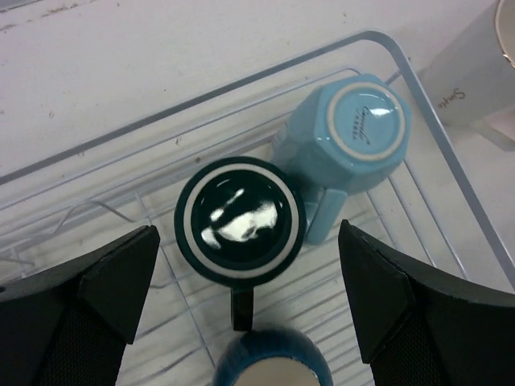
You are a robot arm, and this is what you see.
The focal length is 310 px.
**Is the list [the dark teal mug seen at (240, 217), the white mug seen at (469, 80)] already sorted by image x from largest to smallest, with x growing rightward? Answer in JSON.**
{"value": "no"}

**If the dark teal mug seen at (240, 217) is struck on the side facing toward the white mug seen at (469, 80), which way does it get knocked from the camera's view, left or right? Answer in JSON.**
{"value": "left"}

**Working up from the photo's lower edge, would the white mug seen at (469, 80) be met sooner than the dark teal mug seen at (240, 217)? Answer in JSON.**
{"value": "no"}

